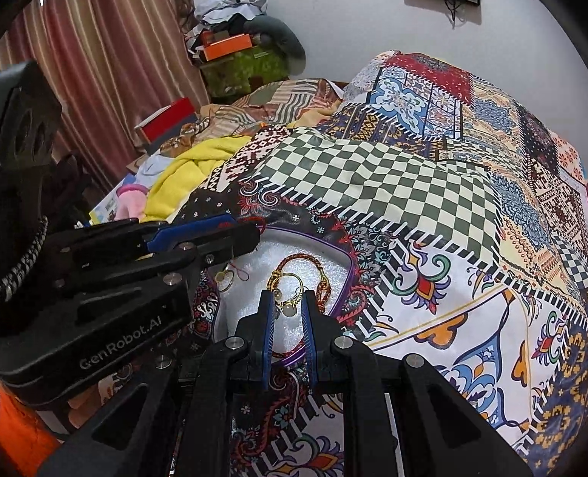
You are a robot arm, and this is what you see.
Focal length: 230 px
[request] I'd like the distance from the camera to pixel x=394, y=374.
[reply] 6.4 cm
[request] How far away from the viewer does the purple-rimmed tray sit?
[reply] 14.4 cm
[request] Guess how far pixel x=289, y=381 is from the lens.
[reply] 13.1 cm
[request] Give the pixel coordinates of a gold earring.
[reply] x=289, y=289
